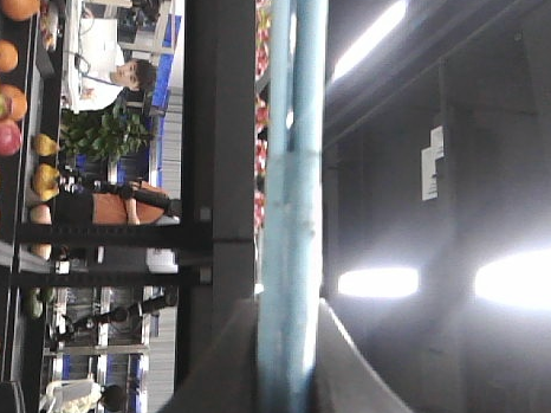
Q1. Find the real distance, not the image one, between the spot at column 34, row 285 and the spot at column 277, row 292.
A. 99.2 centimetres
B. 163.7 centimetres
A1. B

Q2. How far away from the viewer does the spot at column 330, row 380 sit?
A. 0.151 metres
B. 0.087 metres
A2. B

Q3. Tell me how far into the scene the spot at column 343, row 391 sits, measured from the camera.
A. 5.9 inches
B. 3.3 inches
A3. B

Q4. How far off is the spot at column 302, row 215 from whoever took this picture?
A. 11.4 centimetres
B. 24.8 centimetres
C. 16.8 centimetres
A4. A

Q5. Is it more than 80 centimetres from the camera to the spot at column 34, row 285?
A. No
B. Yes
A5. B

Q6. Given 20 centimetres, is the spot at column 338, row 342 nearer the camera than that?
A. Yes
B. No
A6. A

